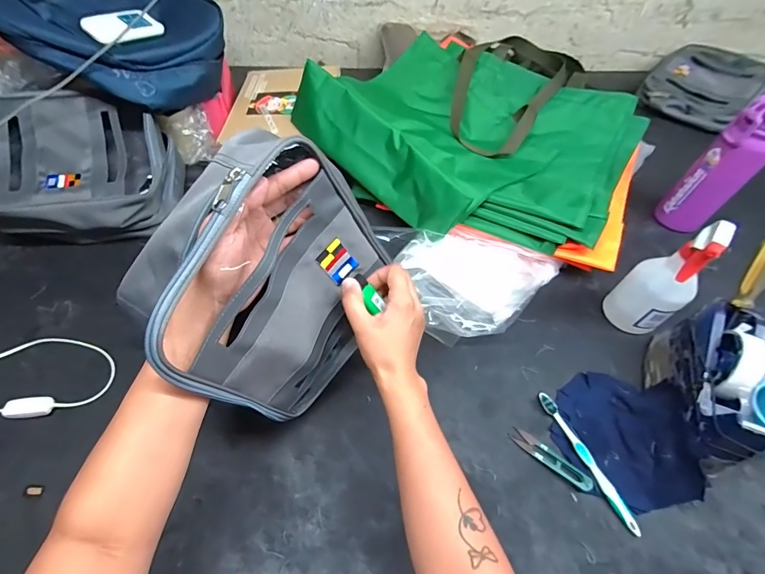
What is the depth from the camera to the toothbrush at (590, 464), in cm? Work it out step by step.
Edge pixels: (540, 392), (640, 535)
True span across the view ≈ 21.9 cm
Apparent span = √((640 − 540)² + (535 − 392)²) = 174 px
Focal length ≈ 380 px
Depth = focal length × true span / apparent span = 380 × 21.9 / 174 = 47.8 cm
